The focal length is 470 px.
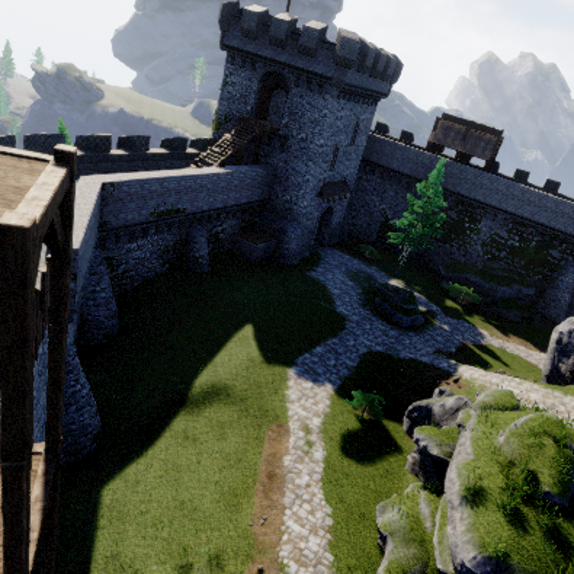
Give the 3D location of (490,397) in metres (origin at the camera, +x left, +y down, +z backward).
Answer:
(-8.72, 4.70, -19.13)

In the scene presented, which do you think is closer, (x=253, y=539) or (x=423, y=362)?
(x=253, y=539)

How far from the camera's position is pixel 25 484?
19.4 ft

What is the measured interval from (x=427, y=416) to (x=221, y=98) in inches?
1174

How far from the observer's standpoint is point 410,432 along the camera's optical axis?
850 inches

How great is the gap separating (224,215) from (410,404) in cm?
1950

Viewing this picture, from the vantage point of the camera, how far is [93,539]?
1674cm

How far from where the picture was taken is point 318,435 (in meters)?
20.7

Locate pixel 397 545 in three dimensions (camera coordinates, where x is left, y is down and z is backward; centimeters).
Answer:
(-388, 897, -1583)

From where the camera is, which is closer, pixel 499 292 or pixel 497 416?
pixel 497 416

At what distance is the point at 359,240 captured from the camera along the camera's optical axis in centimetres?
4834

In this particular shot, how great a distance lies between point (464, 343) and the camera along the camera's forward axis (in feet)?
106

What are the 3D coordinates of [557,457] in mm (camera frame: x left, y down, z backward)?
(-8744, 5474, -14276)

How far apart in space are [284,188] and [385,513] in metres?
26.6

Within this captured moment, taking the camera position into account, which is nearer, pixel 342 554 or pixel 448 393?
pixel 342 554

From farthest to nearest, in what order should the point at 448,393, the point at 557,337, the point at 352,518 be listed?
the point at 557,337, the point at 448,393, the point at 352,518

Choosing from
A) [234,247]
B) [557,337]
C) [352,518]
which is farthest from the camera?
[234,247]

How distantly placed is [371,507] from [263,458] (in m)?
4.87

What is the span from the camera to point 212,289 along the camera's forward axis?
1231 inches

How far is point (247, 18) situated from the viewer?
34255 millimetres

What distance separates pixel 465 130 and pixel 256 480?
37456 mm

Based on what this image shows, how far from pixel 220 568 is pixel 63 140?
22.3 metres

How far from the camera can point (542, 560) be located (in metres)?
11.8
